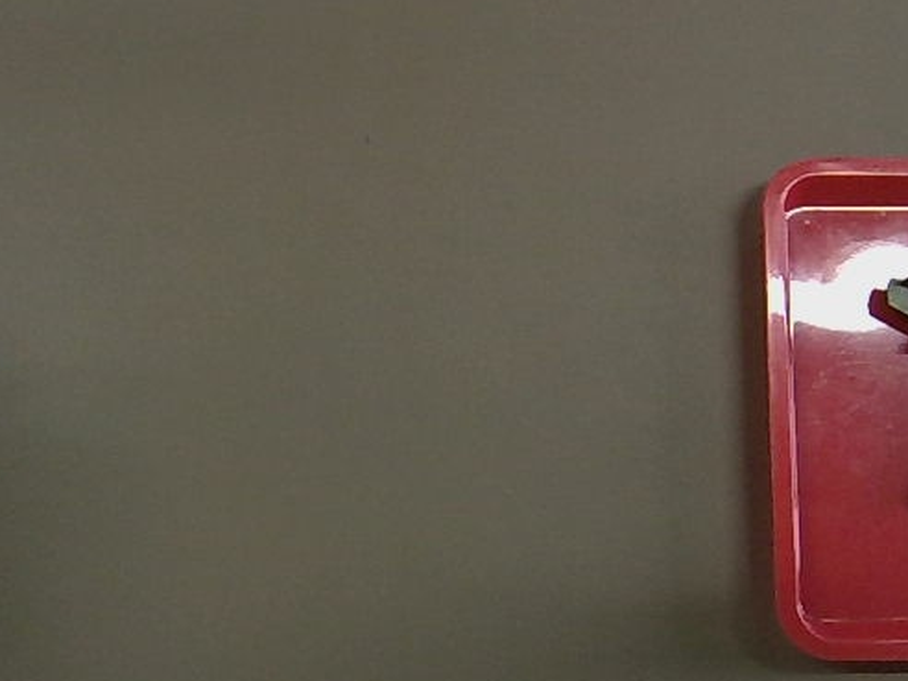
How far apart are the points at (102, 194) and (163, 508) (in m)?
0.22
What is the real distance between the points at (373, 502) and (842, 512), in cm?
31.4
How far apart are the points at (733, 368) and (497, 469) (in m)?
0.18
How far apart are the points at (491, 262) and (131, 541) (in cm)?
31.0
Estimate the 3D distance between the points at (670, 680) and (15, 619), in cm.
43.8
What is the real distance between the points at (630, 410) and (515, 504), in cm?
10.1
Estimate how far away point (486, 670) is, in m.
0.84
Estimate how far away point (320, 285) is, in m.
0.87
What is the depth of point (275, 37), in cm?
88.7
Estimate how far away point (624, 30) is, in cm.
88.7
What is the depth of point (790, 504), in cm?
83.2
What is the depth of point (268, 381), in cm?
86.6
